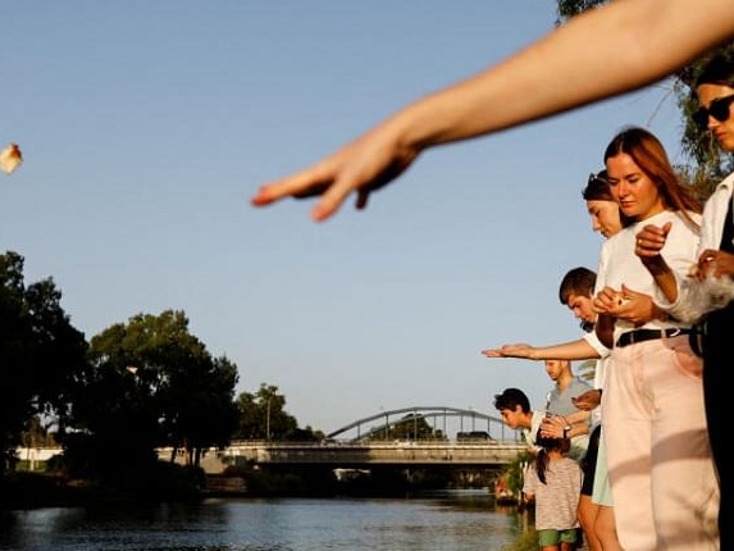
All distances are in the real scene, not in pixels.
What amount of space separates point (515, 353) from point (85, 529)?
34.6m

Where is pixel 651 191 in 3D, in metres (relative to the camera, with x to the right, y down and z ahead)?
(1.15, -0.34, 4.90)

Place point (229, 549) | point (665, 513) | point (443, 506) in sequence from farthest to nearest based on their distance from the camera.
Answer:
point (443, 506)
point (229, 549)
point (665, 513)

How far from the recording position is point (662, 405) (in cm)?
444

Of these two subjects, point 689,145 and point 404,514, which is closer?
point 689,145

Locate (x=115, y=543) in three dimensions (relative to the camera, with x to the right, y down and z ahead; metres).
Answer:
(-6.54, 7.04, 32.71)

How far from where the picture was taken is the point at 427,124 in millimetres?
1211

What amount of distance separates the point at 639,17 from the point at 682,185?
398 cm

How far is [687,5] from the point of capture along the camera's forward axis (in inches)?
45.8

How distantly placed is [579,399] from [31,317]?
6419cm

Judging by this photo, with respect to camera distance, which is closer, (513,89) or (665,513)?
(513,89)

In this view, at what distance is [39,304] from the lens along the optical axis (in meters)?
71.9

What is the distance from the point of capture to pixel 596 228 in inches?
264

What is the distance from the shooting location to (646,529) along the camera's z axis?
476cm

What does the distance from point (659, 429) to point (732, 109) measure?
3.89 feet

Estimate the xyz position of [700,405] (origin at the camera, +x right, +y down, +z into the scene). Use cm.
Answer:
(122, 47, 438)

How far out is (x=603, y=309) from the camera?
4481 millimetres

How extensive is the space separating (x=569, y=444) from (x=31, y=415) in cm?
5847

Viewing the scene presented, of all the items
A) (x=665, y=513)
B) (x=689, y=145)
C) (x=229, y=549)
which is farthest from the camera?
(x=229, y=549)

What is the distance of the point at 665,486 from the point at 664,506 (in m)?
0.08

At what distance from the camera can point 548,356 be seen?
6509 millimetres

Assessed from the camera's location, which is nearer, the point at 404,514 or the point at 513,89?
the point at 513,89

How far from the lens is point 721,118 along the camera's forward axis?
4.25m
